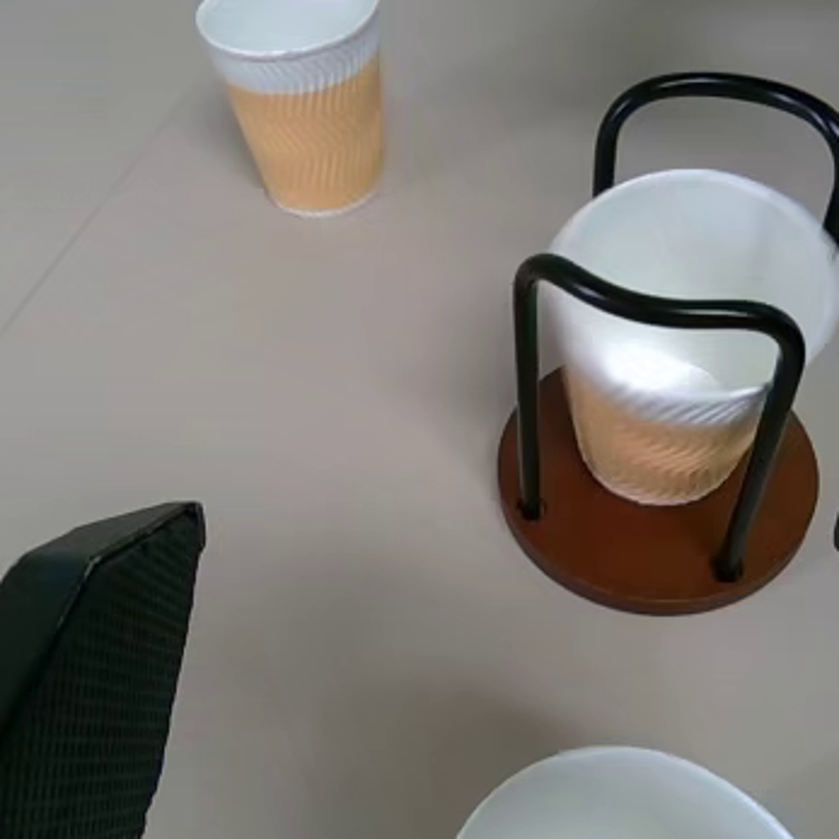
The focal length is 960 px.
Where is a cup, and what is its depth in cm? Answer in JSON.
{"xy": [291, 35], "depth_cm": 39.1}
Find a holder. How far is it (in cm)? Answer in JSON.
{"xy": [637, 557], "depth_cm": 30.3}
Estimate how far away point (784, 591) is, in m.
0.298
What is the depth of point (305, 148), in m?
0.396
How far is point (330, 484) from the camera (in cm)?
34.1
